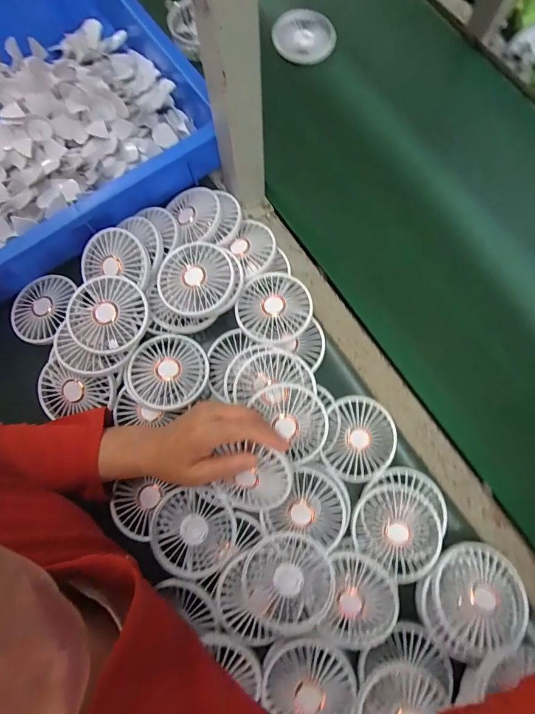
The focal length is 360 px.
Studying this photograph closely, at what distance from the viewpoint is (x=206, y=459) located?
1.140 ft

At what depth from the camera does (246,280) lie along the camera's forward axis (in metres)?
0.432

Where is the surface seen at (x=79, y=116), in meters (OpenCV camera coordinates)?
(-0.233, -0.298, 0.452)

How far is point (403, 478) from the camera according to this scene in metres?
0.390

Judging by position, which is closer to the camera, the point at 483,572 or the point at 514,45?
the point at 483,572

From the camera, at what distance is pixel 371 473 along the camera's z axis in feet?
1.297

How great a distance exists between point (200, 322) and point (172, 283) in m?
0.054

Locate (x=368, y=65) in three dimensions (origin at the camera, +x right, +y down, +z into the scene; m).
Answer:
(0.155, -0.446, 0.558)

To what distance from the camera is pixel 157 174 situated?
41.9 cm

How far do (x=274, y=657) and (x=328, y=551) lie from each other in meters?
0.110

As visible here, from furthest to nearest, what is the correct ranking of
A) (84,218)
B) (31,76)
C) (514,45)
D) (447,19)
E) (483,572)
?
(447,19) → (514,45) → (31,76) → (84,218) → (483,572)

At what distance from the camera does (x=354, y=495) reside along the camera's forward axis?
40.0 centimetres

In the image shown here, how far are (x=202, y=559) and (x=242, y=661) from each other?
0.095 meters

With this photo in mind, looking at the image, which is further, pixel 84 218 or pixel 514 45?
pixel 514 45

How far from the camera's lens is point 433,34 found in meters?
0.566

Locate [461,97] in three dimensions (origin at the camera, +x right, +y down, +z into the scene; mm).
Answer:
(284, -380, 534)

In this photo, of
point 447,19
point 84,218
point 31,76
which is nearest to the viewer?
point 84,218

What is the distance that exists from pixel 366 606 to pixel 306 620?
0.194 feet

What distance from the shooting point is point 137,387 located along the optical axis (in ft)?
1.326

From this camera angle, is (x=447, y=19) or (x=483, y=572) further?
(x=447, y=19)

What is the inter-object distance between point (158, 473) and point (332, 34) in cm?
64.8

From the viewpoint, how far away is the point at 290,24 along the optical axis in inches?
21.59

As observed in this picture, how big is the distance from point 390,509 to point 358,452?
6.4 centimetres
